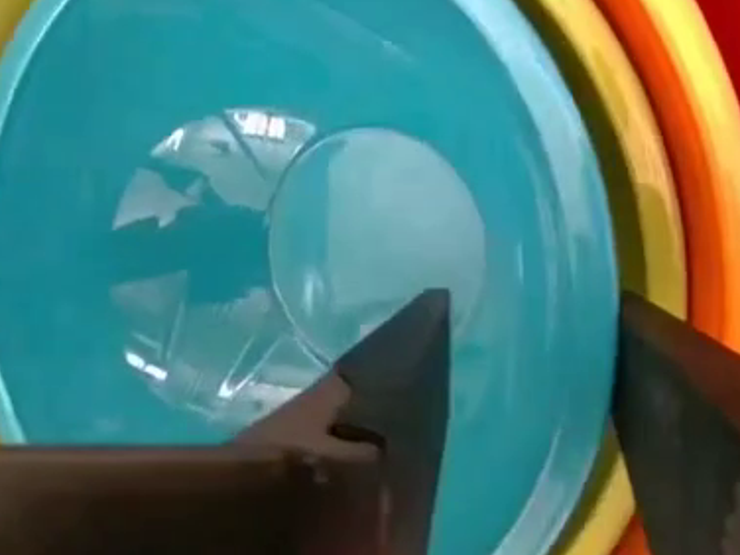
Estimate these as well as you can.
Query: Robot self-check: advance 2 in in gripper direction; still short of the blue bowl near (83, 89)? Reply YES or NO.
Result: NO
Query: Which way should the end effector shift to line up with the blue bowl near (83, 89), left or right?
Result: Left.
